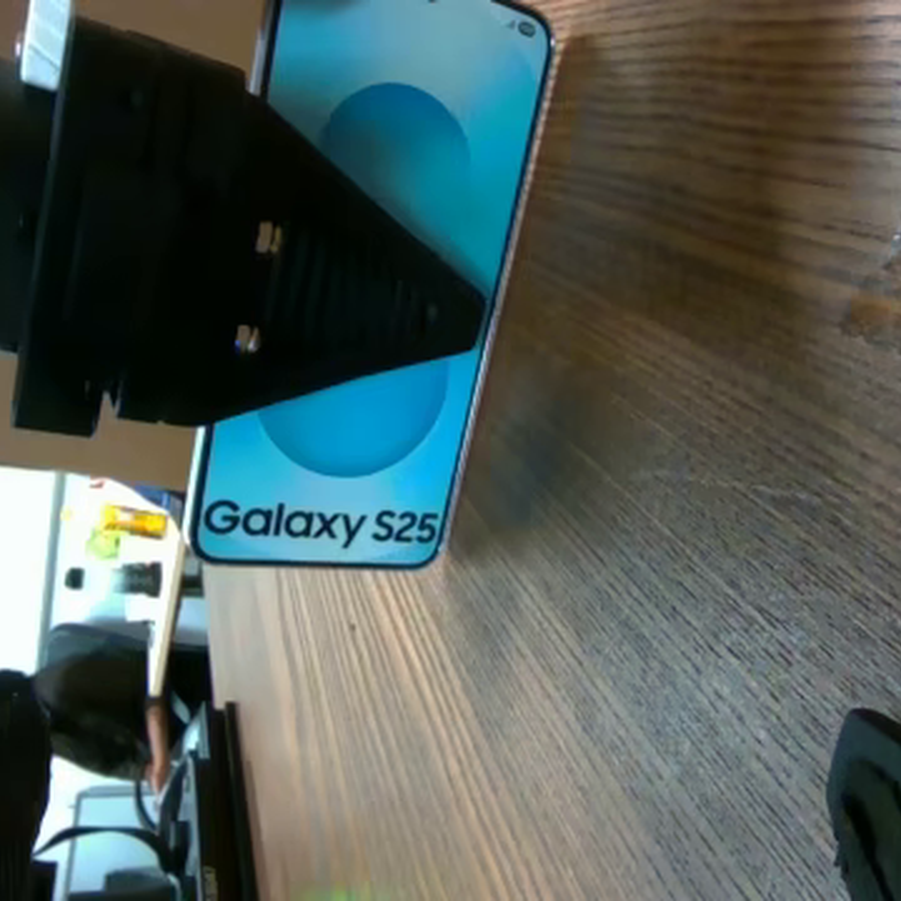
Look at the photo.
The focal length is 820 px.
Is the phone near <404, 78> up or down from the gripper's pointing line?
For pointing at the phone near <404, 78>, the required vertical shift in the gripper's frame is up.
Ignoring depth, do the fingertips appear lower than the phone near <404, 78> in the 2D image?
Yes.
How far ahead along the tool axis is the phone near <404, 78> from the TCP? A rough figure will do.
The forward offset of the phone near <404, 78> from the gripper's fingertips along the tool axis is 0.13 m.
